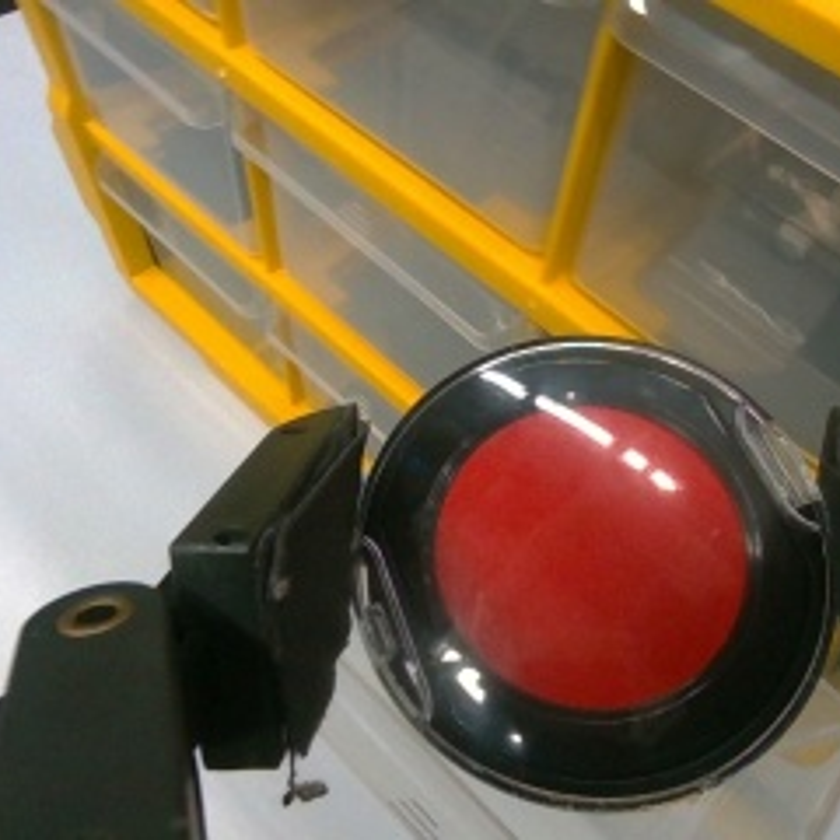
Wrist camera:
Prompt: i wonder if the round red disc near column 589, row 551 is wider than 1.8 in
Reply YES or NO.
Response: NO

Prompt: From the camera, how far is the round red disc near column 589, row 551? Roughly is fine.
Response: 3 in

